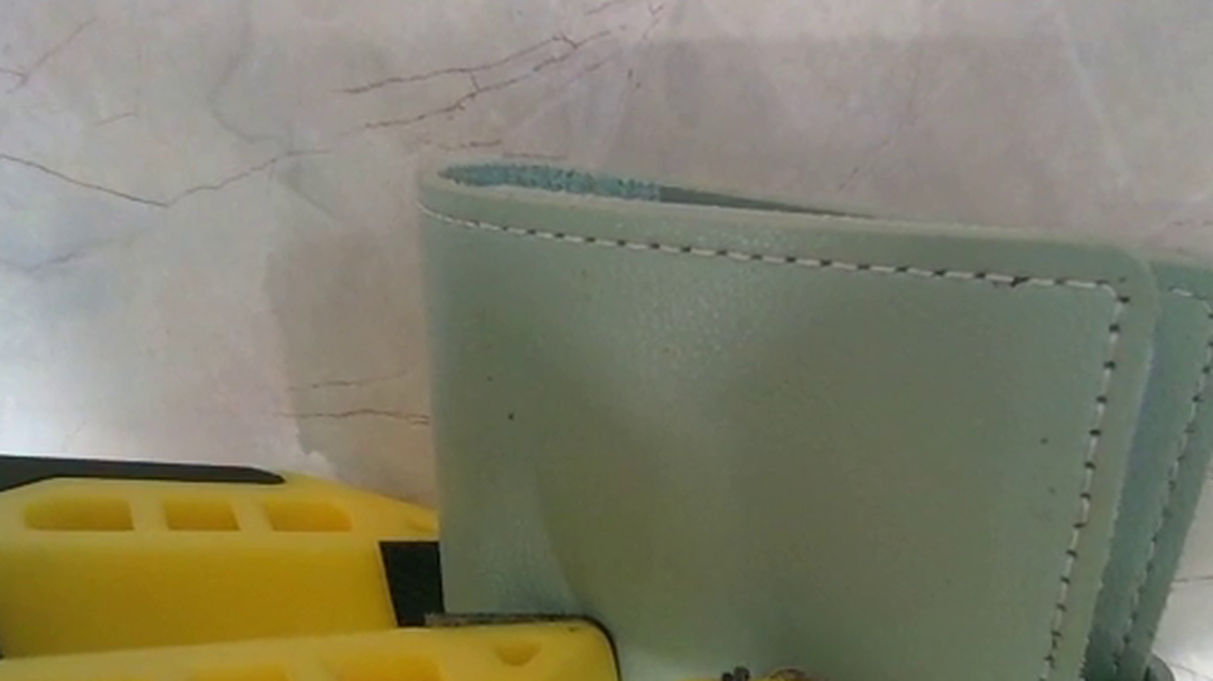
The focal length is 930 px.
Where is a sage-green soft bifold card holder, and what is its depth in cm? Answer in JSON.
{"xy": [880, 457], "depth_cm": 8.4}
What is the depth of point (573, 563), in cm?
10.2
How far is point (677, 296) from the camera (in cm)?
8.6
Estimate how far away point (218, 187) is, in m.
0.121
